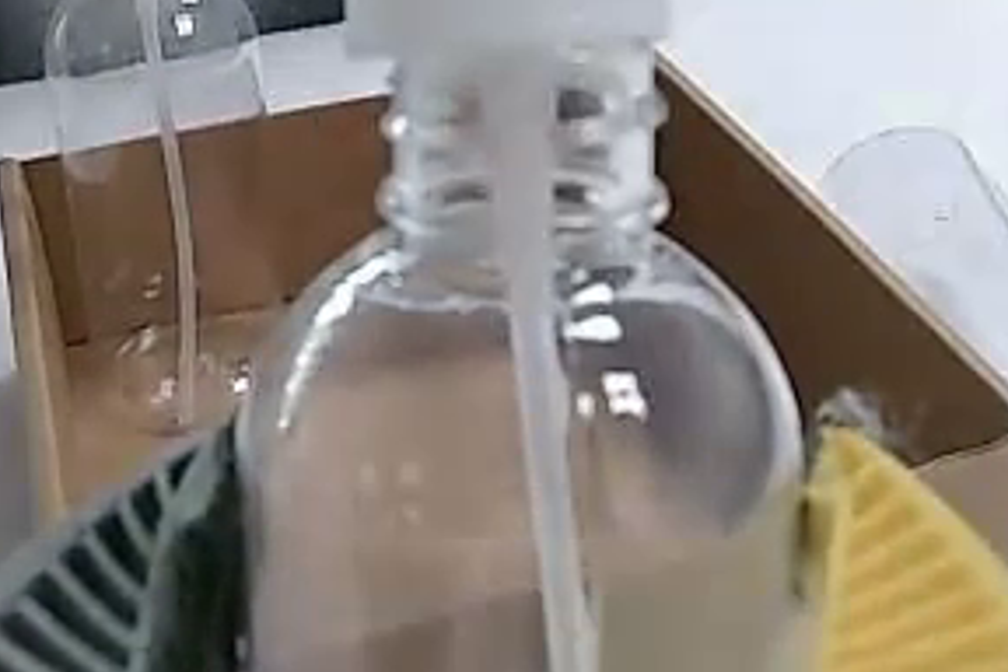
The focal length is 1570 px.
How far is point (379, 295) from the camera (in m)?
0.11
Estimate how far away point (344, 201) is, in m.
0.37
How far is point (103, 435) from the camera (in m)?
0.34
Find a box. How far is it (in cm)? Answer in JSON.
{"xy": [278, 183], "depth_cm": 35.6}
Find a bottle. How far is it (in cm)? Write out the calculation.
Pixel: (155, 43)
Opposite edges: (46, 73), (258, 49)
Size in pixels = √((258 - 46)² + (73 - 49)²) = 213 px
Actual size ≈ 4.3 cm
Distance from the camera = focal length × actual size / size in pixels = 1570 × 4.3 / 213 = 31.7 cm
